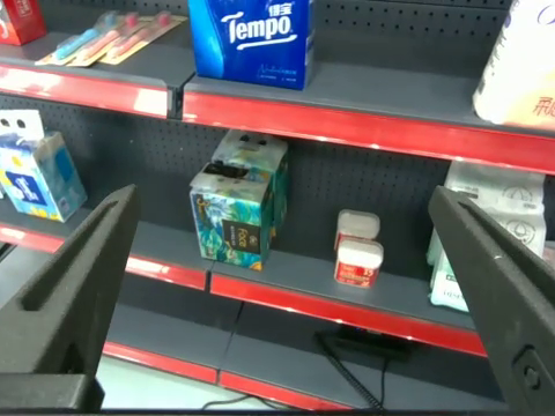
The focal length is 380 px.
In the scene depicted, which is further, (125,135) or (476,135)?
(125,135)

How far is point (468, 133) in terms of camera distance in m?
0.45

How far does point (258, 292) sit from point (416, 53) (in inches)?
19.45

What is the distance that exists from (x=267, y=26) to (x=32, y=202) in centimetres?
64.3

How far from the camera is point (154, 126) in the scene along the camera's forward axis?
2.895ft

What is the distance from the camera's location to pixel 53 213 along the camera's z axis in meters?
0.79

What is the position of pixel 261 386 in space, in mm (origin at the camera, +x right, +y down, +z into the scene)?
(-37, 436, 917)

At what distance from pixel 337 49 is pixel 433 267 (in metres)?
0.47

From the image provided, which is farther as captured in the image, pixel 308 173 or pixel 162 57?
pixel 308 173

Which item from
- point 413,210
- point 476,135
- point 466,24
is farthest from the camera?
point 413,210

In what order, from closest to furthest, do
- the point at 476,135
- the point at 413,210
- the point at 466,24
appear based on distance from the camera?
the point at 476,135 → the point at 466,24 → the point at 413,210

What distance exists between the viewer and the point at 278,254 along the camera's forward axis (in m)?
0.79

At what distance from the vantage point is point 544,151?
441 mm

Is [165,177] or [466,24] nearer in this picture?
[466,24]

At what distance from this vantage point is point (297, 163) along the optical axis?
862 millimetres

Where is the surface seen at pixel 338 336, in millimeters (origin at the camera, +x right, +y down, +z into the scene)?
(163, 346, 1020)

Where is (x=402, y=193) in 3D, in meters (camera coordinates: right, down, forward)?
(0.276, -0.031, 0.849)

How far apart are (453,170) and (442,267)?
19.8 cm

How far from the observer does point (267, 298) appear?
729mm

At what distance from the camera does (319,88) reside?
507 millimetres

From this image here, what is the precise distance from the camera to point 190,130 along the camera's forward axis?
2.843 ft

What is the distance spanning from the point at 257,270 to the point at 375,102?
0.41 meters

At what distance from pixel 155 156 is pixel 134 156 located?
6.1 cm
